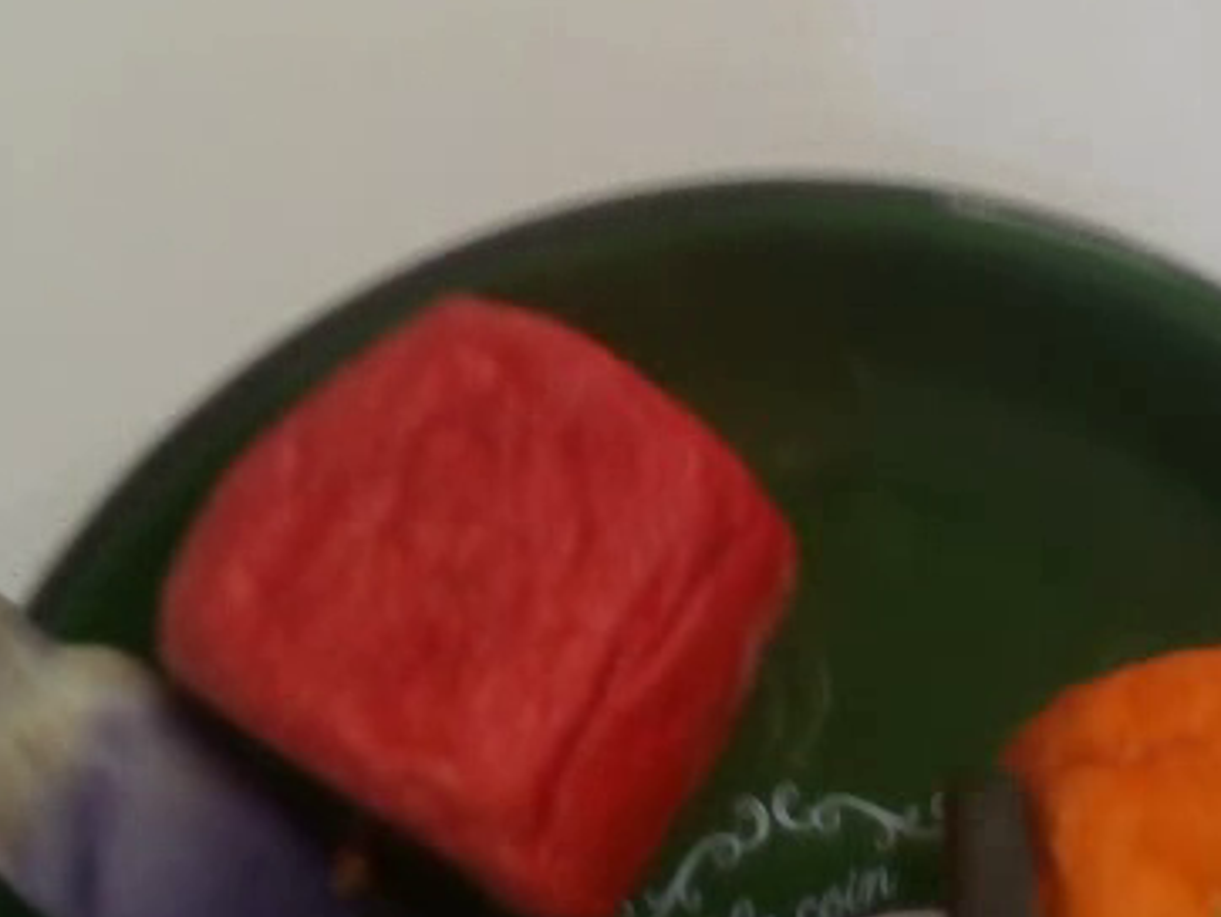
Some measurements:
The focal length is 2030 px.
Query: How wide is the red block, for grasping purposes?
[A] 310 mm
[B] 30 mm
[C] 65 mm
[D] 142 mm
Result: C
Query: Report the point-to-point distance between the eggplant @ <102, 800> and the green plate @ <1054, 463>.
[A] 73 mm
[B] 417 mm
[C] 234 mm
[D] 131 mm
Result: D
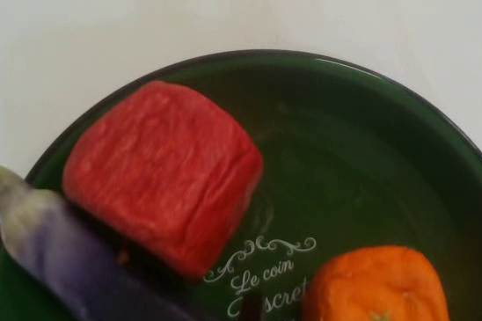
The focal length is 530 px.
Query: Report the point-to-point distance between the green plate @ <368, 166> and the red block @ <167, 169>.
[A] 326 mm
[B] 96 mm
[C] 52 mm
[D] 177 mm
Result: B
